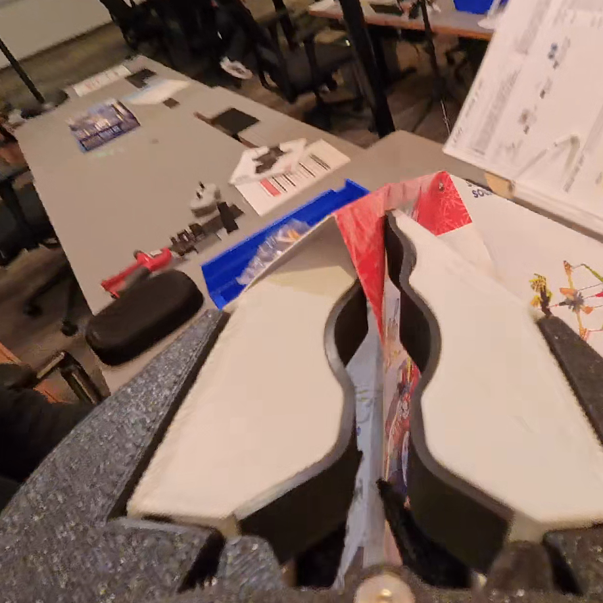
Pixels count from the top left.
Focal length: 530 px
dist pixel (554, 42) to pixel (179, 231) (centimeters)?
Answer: 99.2 centimeters
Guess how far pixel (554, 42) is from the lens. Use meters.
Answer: 0.571 meters
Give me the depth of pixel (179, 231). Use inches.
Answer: 53.5 inches
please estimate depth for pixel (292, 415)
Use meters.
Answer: 0.078 meters
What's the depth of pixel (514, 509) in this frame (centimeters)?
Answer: 6.3 centimeters
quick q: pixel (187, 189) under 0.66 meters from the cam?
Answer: no
